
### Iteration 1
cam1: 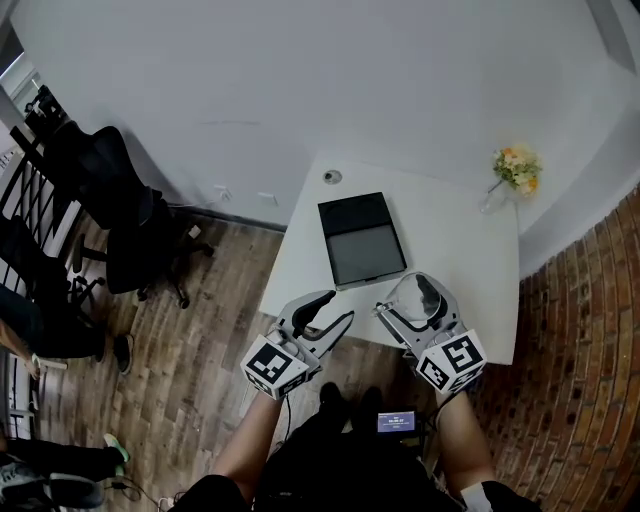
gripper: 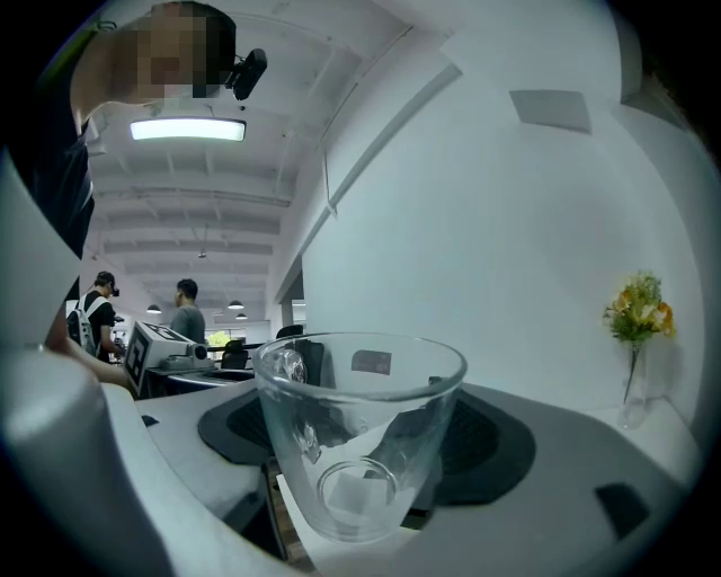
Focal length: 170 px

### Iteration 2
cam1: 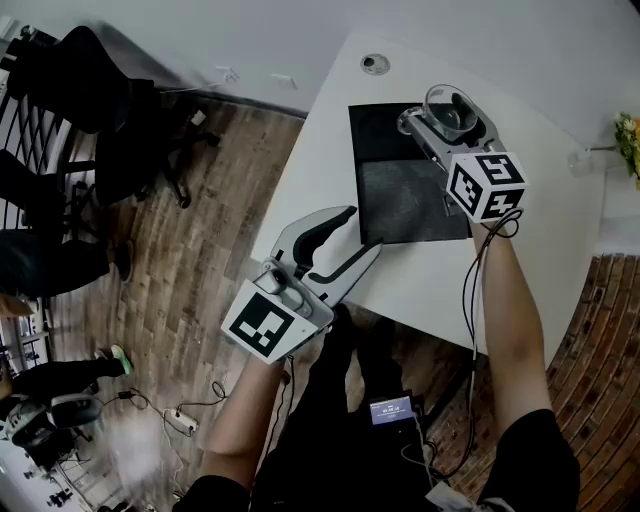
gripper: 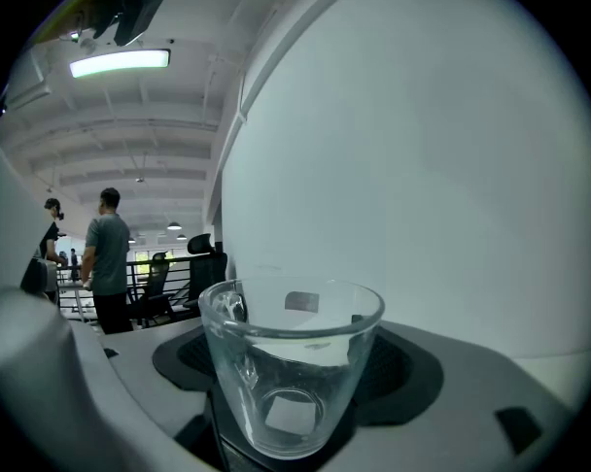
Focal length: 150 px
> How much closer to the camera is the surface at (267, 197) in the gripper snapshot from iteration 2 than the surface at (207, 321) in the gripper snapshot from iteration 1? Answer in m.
4.532 m
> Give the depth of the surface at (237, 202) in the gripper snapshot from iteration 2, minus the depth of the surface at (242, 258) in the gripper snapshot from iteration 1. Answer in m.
-3.486 m
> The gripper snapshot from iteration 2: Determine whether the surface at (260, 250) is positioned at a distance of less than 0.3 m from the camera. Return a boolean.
false
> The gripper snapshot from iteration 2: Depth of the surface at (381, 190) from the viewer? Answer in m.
0.276 m
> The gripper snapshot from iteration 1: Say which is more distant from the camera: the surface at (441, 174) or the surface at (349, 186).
the surface at (349, 186)
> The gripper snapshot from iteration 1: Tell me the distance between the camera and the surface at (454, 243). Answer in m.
0.564 m
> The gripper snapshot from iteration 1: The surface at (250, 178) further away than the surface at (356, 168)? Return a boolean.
true
